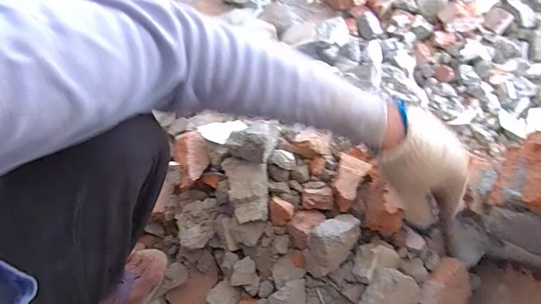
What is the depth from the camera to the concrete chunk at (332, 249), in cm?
45.1
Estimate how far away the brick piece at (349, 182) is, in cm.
47.9
